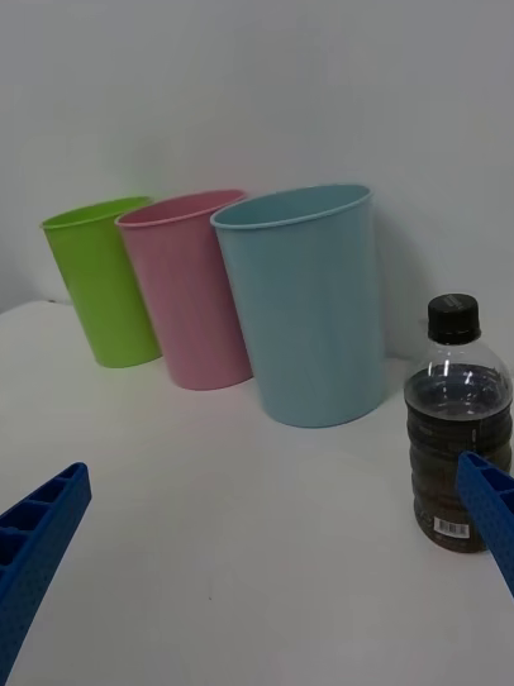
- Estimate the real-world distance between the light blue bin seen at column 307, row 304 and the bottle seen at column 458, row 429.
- 0.193 metres
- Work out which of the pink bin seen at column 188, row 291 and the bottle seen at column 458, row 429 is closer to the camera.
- the bottle
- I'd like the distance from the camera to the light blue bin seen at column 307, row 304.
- 0.453 metres
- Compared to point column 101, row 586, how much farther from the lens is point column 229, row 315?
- 0.196 metres
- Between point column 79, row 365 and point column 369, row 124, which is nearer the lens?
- point column 369, row 124
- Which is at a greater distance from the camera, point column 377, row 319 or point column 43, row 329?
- point column 43, row 329
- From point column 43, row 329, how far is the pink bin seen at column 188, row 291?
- 0.531 metres
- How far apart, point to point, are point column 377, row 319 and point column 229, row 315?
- 0.173 metres
